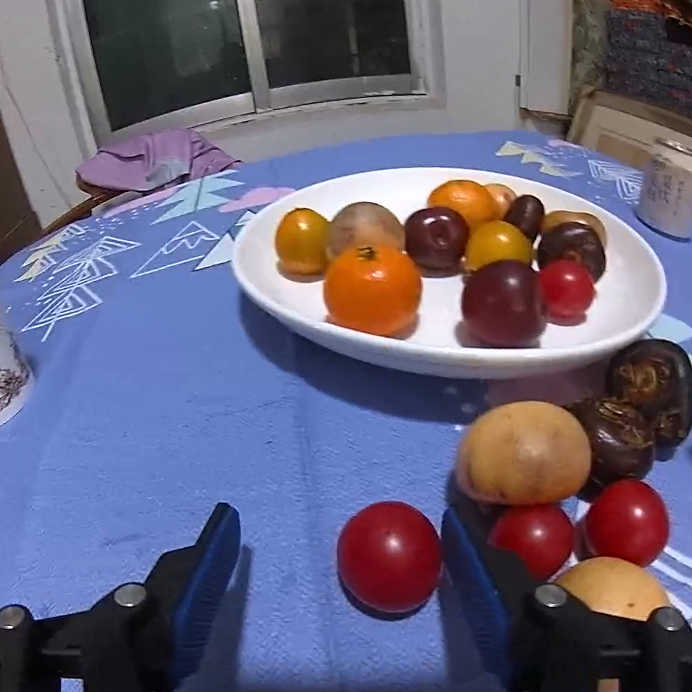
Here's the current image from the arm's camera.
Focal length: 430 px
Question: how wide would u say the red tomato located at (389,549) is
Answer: 29 mm

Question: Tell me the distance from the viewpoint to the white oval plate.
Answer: 192 mm

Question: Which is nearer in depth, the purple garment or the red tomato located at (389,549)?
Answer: The red tomato

